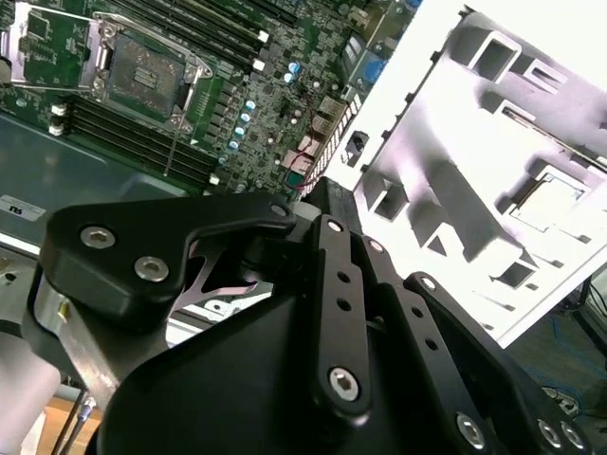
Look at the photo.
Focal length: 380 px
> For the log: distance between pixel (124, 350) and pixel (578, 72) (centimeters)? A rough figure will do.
41 centimeters
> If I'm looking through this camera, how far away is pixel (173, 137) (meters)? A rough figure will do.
0.35 meters
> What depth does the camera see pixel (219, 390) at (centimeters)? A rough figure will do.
6 centimeters
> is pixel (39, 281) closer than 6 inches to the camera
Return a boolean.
true
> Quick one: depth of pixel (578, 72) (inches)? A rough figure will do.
13 inches
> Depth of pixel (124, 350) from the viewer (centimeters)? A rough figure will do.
7 centimeters
